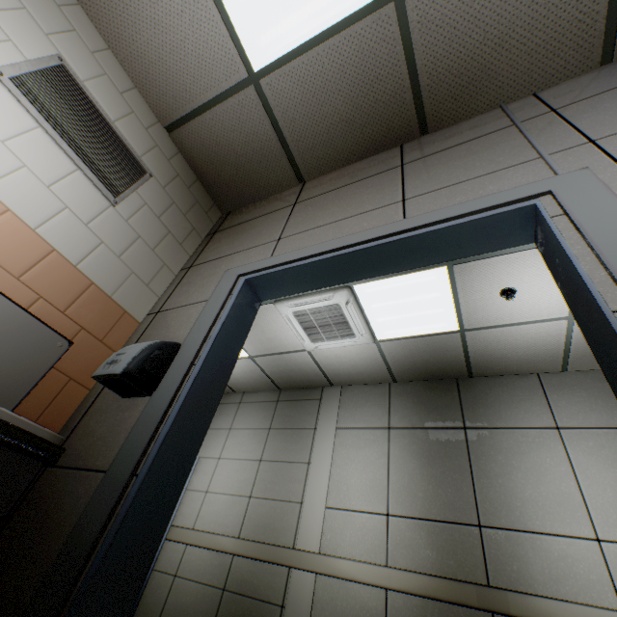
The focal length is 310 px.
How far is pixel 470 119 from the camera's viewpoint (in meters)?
2.08

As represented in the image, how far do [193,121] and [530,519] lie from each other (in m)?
4.68

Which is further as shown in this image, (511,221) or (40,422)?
(40,422)

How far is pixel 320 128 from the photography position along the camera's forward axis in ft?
7.61

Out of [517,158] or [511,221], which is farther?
[517,158]

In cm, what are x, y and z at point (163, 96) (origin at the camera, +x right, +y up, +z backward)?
(-112, 163, -237)

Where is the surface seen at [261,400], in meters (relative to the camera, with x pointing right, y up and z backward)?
(-0.83, -1.63, -5.45)

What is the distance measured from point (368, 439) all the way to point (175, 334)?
3.29 meters

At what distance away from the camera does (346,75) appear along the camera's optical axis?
81.1 inches

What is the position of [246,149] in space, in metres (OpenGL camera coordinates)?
(-0.51, 1.31, -2.54)

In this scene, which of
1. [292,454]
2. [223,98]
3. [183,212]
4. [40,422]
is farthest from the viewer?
[292,454]

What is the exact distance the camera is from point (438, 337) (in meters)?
3.71

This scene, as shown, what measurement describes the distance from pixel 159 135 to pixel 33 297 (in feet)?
5.39

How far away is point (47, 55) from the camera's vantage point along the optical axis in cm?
183

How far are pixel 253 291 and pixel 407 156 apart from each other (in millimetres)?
1389

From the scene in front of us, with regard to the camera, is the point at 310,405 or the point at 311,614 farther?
the point at 310,405

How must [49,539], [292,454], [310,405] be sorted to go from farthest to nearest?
1. [310,405]
2. [292,454]
3. [49,539]

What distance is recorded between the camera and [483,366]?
3926mm

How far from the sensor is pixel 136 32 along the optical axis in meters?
2.11

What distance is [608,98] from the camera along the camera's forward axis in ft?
5.05

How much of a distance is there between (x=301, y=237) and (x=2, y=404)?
1.69m

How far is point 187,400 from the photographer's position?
4.42 ft

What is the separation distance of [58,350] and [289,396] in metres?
3.98
